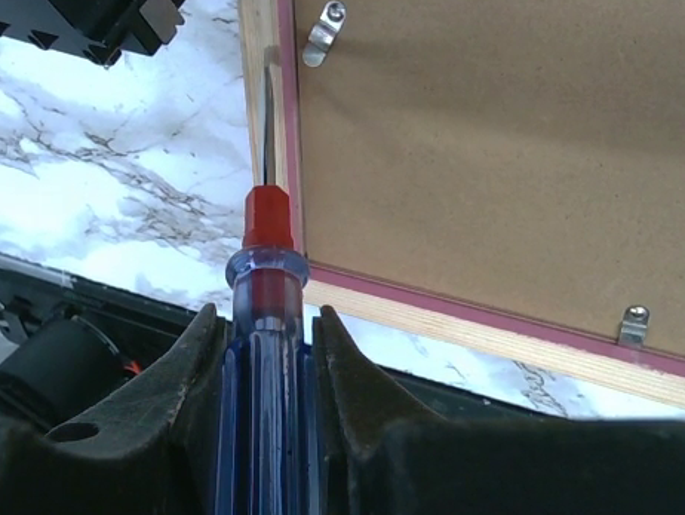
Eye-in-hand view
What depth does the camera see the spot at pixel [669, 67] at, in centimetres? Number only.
16.1
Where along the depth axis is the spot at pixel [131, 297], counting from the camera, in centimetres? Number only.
34.7
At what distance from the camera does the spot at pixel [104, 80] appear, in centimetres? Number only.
25.2
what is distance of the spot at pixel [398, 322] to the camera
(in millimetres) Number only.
245
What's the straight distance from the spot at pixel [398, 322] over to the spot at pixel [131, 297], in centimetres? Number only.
18.3
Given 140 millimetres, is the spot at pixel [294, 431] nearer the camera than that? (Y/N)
Y
